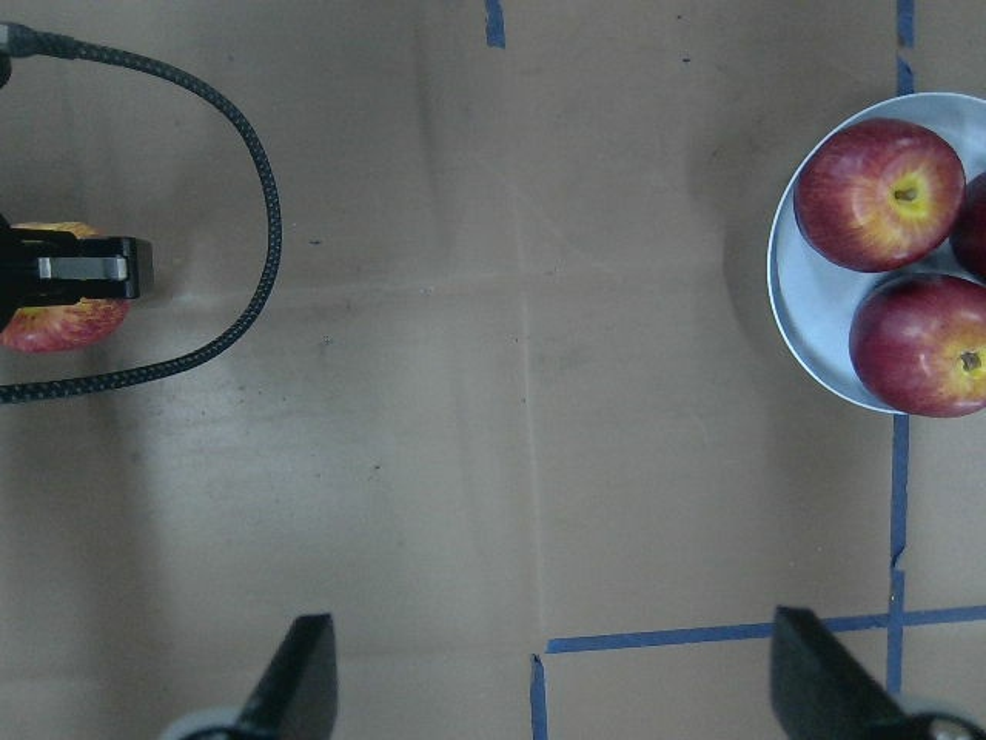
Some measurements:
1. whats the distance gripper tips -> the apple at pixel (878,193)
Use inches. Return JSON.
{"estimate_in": 11.9}
